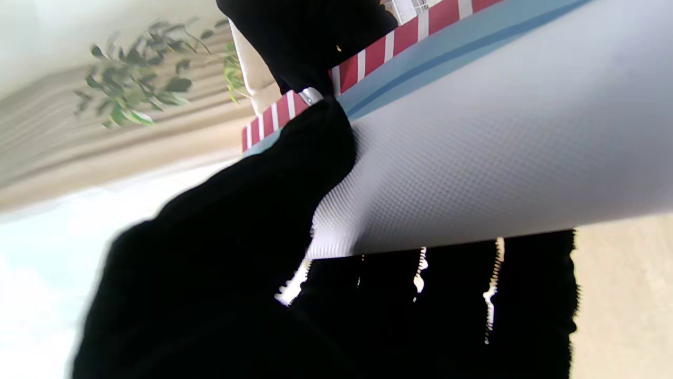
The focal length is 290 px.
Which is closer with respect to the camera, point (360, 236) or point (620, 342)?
point (360, 236)

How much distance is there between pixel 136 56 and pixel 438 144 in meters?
0.799

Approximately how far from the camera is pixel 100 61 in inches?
24.95

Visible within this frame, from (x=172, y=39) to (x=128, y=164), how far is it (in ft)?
0.971

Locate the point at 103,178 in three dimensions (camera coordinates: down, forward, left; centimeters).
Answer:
(-2.6, 61.3, 52.0)

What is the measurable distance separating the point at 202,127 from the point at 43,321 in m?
0.530

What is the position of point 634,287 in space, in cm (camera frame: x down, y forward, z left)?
(8.4, 24.2, -24.9)

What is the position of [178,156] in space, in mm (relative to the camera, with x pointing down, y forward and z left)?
(-74, 608, 353)

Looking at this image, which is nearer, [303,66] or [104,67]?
[303,66]

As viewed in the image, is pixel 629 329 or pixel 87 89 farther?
pixel 87 89

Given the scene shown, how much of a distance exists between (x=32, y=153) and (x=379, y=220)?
870 millimetres

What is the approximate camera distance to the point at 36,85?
0.625m

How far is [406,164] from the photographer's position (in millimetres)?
83

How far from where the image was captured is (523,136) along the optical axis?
0.066 meters

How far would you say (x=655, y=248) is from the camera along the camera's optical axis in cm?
21.2

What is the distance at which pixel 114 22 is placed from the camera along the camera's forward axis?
0.649m

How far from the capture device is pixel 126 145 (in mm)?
615

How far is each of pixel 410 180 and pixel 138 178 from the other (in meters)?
0.702

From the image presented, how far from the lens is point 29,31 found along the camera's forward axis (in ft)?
2.105

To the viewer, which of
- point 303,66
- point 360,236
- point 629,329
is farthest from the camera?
point 629,329

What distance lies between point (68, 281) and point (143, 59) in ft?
1.669

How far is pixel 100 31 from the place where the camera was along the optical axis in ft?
2.115

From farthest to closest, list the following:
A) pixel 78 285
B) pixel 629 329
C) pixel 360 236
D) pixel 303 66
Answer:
pixel 78 285 > pixel 629 329 > pixel 303 66 > pixel 360 236
